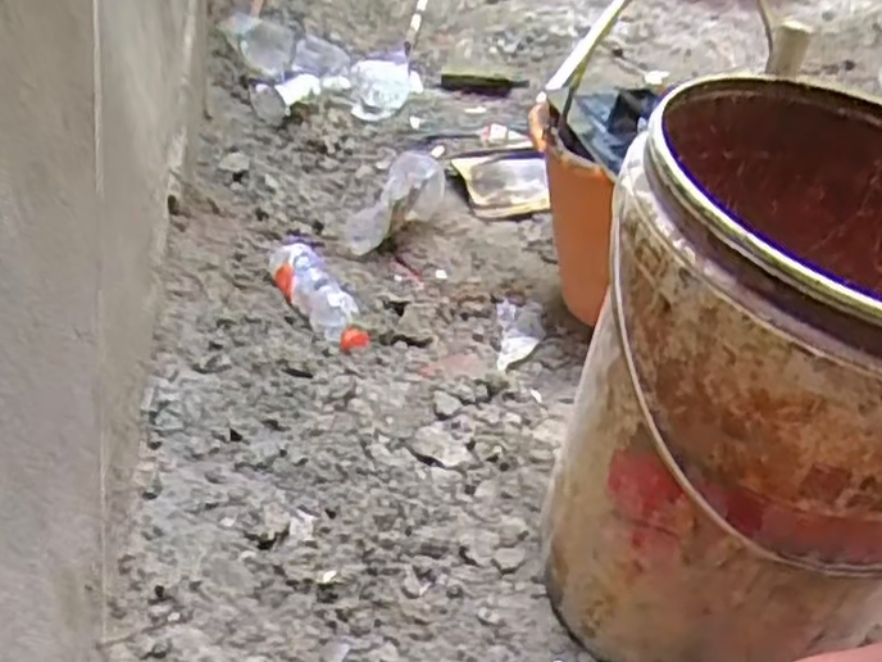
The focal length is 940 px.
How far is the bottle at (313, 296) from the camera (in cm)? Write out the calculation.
Endpoints: (279, 246), (362, 348)
Actual size ≈ 13.6 cm
Size in the image = √((362 - 279)² + (348 - 246)²) = 132 px
Depth = focal length × actual size / size in the image = 940 × 13.6 / 132 = 96.8 cm
